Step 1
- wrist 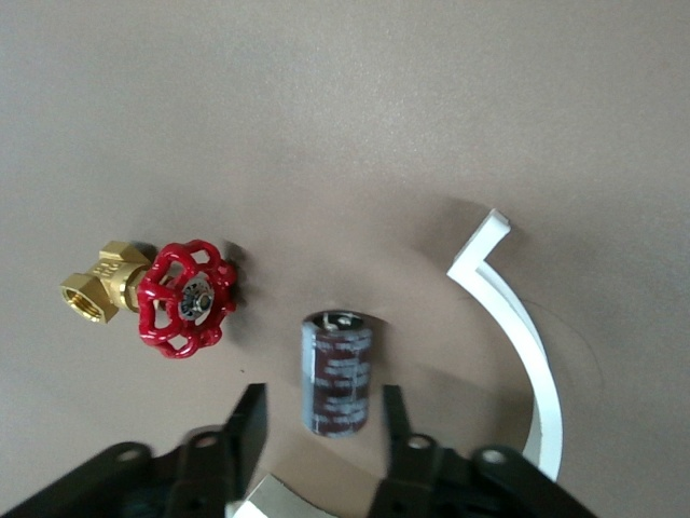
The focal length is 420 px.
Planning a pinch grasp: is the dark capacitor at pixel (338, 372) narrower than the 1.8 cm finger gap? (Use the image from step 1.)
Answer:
No.
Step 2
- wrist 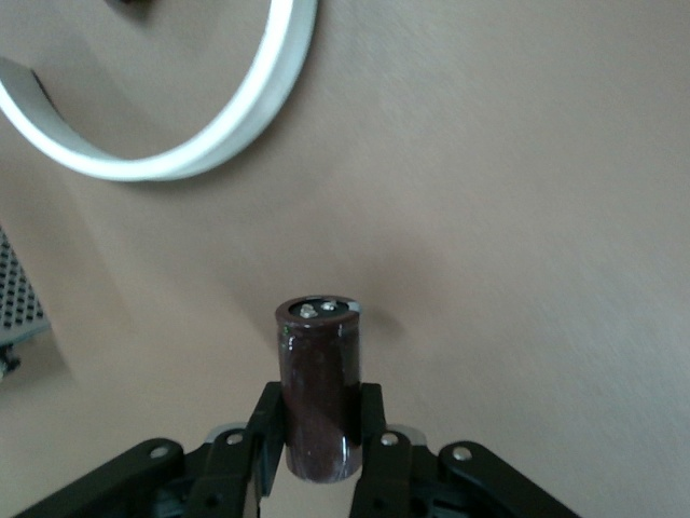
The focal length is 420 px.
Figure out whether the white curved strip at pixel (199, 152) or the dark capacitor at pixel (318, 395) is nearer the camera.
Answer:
The dark capacitor.
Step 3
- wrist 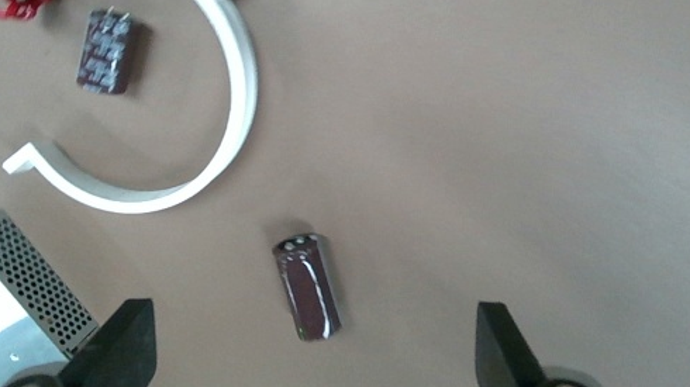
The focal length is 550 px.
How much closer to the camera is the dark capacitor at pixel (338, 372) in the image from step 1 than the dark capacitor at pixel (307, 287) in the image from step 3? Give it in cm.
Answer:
17.2 cm.
